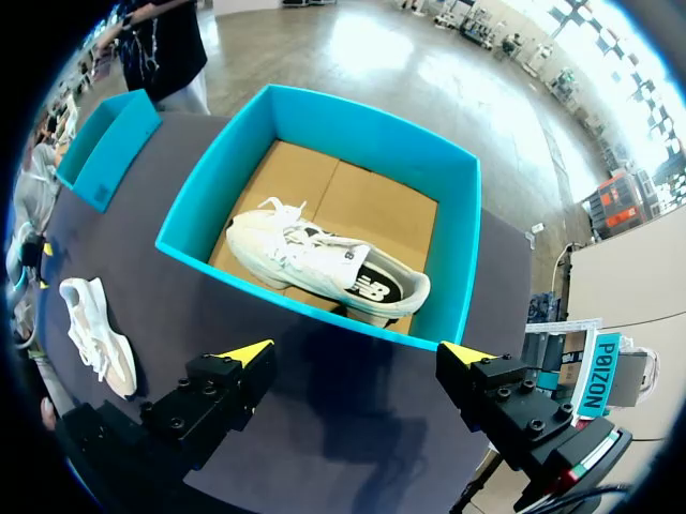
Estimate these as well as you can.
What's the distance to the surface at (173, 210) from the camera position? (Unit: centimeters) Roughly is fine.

I'd say 19 centimeters.

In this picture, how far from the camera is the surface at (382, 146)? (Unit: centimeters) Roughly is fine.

It's roughly 34 centimeters from the lens.

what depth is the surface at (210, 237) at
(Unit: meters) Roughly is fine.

Estimated at 0.30 meters.

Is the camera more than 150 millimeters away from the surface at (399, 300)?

yes

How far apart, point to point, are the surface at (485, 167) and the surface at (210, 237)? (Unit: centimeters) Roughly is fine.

Looks like 203 centimeters.

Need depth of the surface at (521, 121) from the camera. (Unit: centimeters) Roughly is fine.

Roughly 212 centimeters from the viewpoint.

